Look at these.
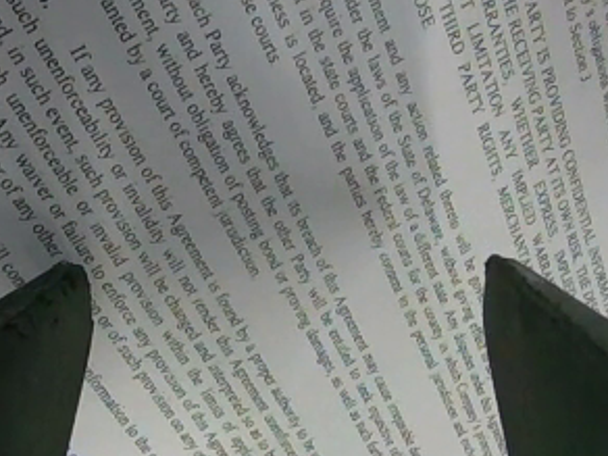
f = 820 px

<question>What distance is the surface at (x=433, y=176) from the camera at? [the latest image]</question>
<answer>roughly 173 mm</answer>
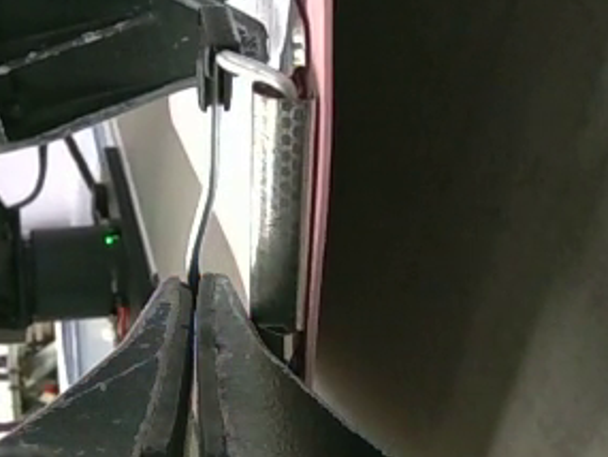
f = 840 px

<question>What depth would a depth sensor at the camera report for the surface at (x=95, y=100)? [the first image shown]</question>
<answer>roughly 139 mm</answer>
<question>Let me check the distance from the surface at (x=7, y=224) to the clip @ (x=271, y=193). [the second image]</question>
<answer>roughly 434 mm</answer>
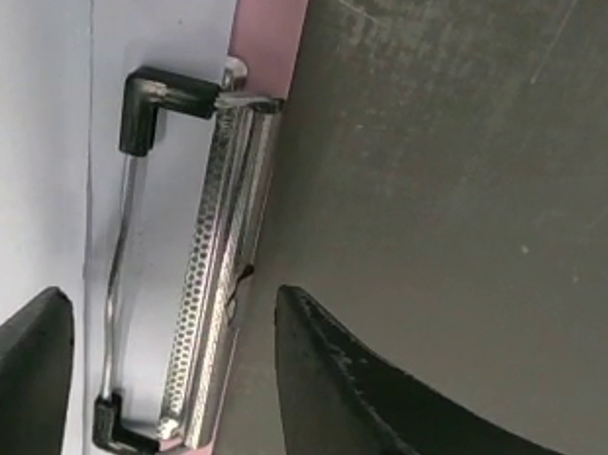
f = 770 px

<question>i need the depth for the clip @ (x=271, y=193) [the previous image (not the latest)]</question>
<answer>roughly 121 mm</answer>
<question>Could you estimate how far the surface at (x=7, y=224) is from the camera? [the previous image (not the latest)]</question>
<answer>roughly 515 mm</answer>
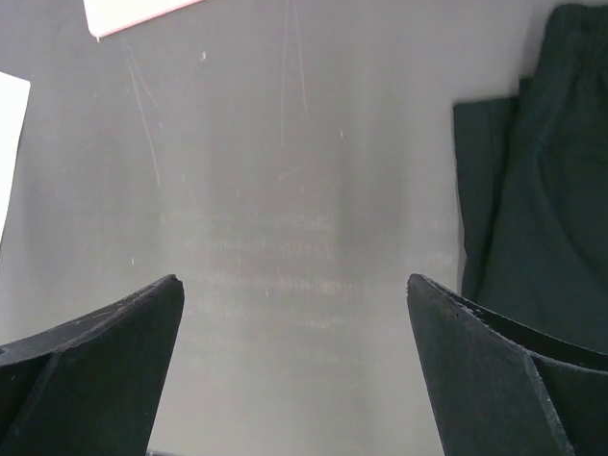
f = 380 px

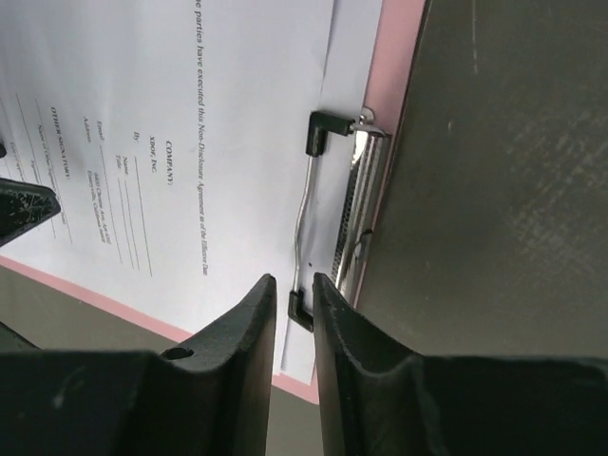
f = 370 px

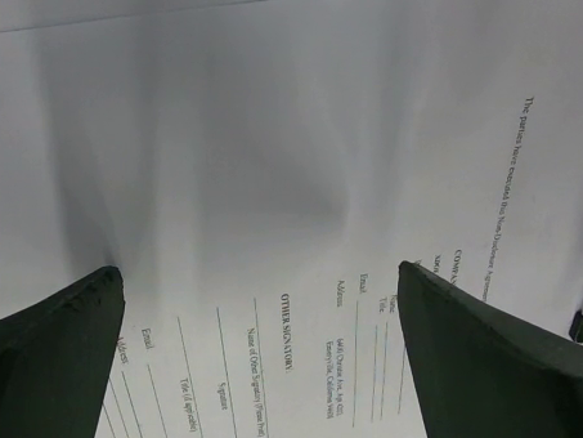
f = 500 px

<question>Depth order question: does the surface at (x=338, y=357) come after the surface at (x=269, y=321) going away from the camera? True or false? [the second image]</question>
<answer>true</answer>
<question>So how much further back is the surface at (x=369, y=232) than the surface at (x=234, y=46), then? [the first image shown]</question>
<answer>roughly 29 mm</answer>
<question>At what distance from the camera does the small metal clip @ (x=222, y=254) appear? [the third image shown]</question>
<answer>roughly 158 mm</answer>
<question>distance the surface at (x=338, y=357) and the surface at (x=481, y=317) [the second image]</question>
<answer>roughly 79 mm</answer>
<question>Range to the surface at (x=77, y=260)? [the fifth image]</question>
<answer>roughly 231 mm</answer>
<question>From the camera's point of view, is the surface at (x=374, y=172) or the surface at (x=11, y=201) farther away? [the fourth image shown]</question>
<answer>the surface at (x=11, y=201)</answer>
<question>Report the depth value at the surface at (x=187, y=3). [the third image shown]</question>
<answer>roughly 128 mm</answer>
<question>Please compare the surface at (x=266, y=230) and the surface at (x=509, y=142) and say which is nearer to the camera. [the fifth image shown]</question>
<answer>the surface at (x=509, y=142)</answer>
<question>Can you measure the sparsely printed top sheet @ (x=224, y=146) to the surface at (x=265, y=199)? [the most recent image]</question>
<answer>roughly 22 mm</answer>
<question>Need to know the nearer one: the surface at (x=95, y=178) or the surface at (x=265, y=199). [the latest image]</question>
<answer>the surface at (x=95, y=178)</answer>
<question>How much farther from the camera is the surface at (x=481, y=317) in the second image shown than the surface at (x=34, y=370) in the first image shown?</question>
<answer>55 mm</answer>
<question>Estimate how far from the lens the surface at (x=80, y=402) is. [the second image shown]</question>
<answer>roughly 88 mm</answer>
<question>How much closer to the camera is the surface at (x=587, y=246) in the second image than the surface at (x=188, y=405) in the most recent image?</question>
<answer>43 mm</answer>
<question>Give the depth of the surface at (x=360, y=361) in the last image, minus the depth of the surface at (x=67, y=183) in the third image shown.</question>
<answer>62 mm</answer>
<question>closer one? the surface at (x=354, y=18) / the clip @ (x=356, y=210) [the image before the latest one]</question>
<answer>the surface at (x=354, y=18)</answer>
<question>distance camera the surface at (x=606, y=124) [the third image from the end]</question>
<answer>roughly 222 mm</answer>
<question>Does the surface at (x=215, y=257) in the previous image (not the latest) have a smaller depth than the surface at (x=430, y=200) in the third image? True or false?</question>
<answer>false</answer>
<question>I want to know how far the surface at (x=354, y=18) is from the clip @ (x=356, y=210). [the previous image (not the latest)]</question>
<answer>roughly 65 mm</answer>
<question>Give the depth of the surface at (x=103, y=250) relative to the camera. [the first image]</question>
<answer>roughly 152 mm</answer>
